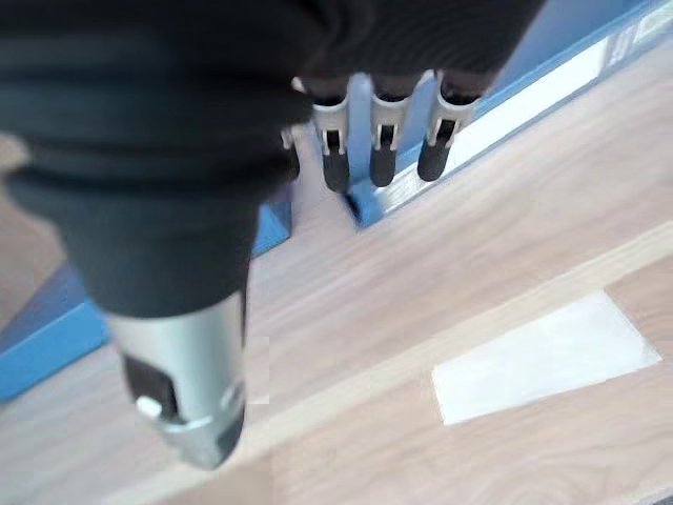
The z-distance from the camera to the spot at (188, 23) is 0.043 metres.
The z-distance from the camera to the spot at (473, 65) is 0.079 metres.
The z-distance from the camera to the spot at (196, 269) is 0.060 metres.
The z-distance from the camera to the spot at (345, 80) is 0.116 metres.
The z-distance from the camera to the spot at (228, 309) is 0.069 metres.
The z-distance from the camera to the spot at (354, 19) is 0.059 metres.
